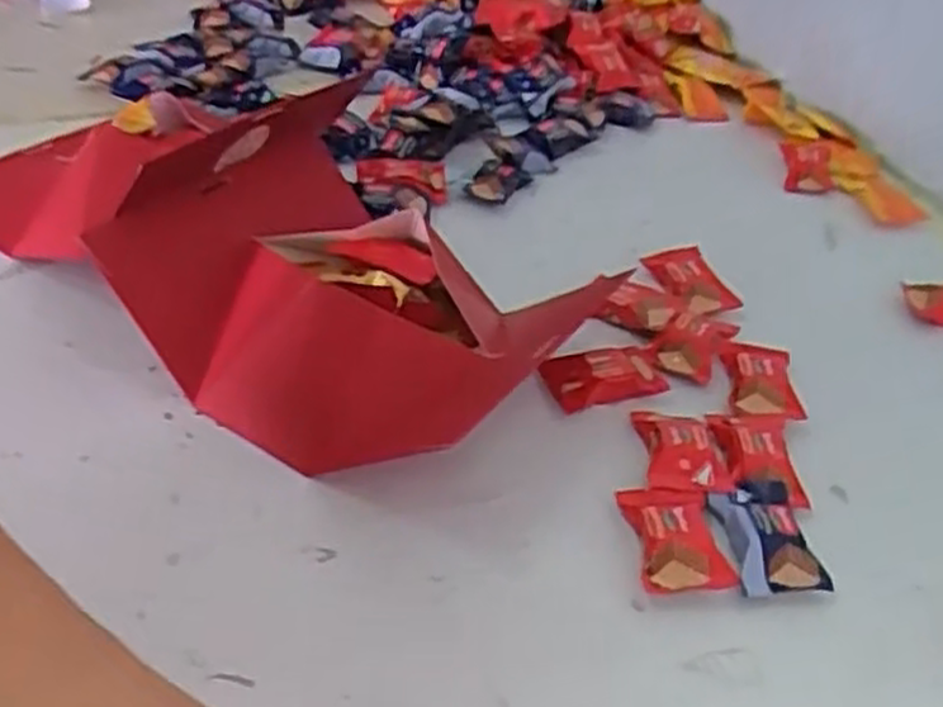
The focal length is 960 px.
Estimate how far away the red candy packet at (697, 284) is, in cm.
54.7
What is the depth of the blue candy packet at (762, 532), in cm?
40.0
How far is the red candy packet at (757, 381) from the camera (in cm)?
48.2
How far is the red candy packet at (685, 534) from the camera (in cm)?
39.4
